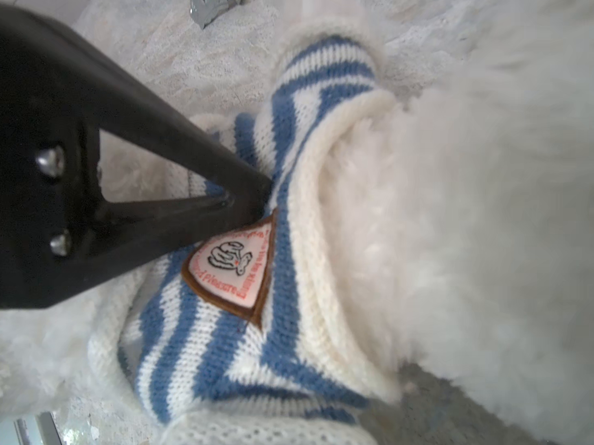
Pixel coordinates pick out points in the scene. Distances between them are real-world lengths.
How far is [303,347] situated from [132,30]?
0.401m

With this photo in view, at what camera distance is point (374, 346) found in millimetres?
72

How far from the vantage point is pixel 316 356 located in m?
0.066

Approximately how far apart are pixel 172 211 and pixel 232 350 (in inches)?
1.86

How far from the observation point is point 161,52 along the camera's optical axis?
0.284m

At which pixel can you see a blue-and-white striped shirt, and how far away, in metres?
(224, 345), 0.071 metres

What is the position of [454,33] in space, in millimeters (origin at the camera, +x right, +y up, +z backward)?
(91, 103, -188)

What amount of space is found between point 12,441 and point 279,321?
0.253 metres

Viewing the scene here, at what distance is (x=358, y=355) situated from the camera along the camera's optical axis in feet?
0.220

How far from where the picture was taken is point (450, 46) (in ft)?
0.608

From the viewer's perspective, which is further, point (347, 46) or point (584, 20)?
point (584, 20)

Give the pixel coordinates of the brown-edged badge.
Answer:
[236,261]

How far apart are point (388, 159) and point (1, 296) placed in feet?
0.359

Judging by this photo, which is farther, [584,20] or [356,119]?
[584,20]

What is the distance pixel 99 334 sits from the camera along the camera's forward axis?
83 mm

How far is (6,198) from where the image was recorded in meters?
0.055

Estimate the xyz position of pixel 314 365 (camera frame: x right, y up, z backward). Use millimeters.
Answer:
(4, -34, -67)

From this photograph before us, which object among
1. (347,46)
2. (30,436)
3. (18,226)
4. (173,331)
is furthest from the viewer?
(30,436)

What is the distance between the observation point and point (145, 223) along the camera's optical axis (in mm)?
83
